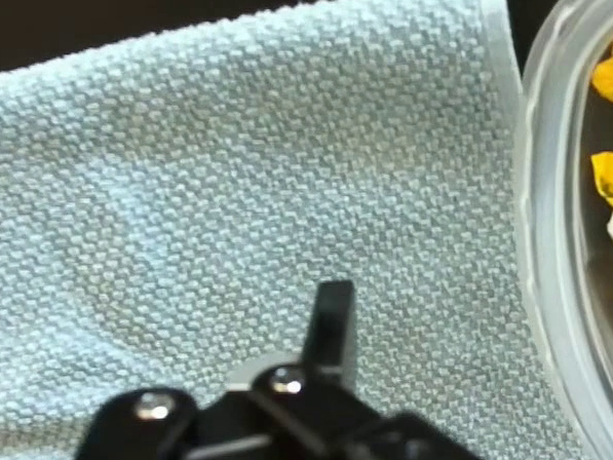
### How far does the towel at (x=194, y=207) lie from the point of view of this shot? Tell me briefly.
Seen from the camera, the towel at (x=194, y=207) lies at a depth of 25.9 centimetres.

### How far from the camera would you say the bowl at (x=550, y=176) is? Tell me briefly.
In this image, the depth of the bowl at (x=550, y=176) is roughly 22.4 centimetres.

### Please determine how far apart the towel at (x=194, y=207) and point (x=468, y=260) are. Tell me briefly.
As the crow flies, the towel at (x=194, y=207) to point (x=468, y=260) is 9.3 centimetres.

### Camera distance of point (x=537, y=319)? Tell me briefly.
In camera coordinates, point (x=537, y=319) has a depth of 24.0 centimetres.

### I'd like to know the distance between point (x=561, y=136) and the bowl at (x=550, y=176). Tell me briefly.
As the crow flies, point (x=561, y=136) to the bowl at (x=550, y=176) is 1.3 centimetres.

